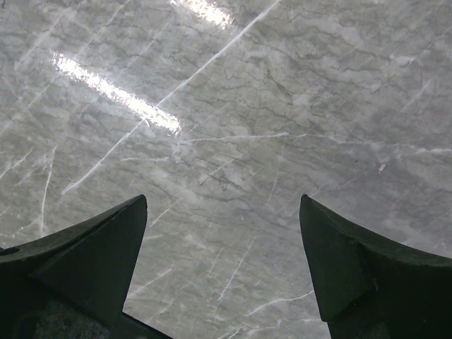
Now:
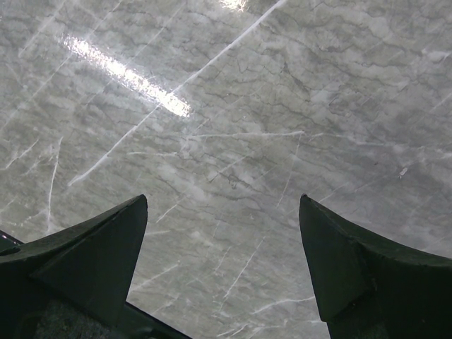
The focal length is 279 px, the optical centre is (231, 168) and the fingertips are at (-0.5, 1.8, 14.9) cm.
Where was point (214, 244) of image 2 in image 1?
[207, 246]
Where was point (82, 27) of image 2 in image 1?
[76, 41]
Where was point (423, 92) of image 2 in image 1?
[394, 94]
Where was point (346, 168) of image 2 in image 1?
[329, 166]
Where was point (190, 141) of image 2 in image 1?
[181, 146]
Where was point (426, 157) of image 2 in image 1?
[402, 153]
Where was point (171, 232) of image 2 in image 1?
[165, 236]
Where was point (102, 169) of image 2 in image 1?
[96, 176]
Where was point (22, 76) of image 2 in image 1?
[18, 88]
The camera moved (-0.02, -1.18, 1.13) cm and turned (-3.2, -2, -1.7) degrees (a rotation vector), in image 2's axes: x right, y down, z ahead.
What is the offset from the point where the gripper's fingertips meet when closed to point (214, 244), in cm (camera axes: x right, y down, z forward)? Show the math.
Match in image 1: (207, 246)
Lens distortion: small
Corrected for the turn = (207, 246) rotated by (3.2, 2, 1.7) degrees = (215, 229)
Shift in y = 229 − 244 = -15 px
Pixels from centre = 229 − 168 = 61 px
Depth = (focal length × move down − pixels from centre × move ahead) / shift = (279 × (-1.18) − 61 × 1.13) / (-15) = (-329.22 − 68.93) / (-15) = -398.15 / (-15) = 26.5 cm
Right of the camera = (x − centre x) × depth / focal length = (214 − 231) × 26.5 / 279 = -1.6 cm
Down from the camera = (y − centre y) × depth / focal length = (244 − 168) × 26.5 / 279 = 7.2 cm
Offset = (right, down, depth) − fingertips = (-1.6, 7.2, 26.5) − (-0.5, 1.8, 14.9) = (-1.1, 5.4, 11.6) cm
Between the fingers? no
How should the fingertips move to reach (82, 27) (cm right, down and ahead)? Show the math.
Match in image 1: (76, 41)
Lens distortion: small
Corrected for the turn = (76, 41) rotated by (3.2, 2, 1.7) degrees = (88, 20)
Shift in y = 20 − 27 = -7 px, too small to triangulate
Depth ≈ 21.4 cm
Right of the camera ≈ -11.6 cm
Down from the camera ≈ -11.0 cm
Offset = (right, down, depth) − fingertips = (-11.6, -11.0, 21.4) − (-0.5, 1.8, 14.9) = (-11.1, -12.8, 6.5) cm
Between the fingers? no
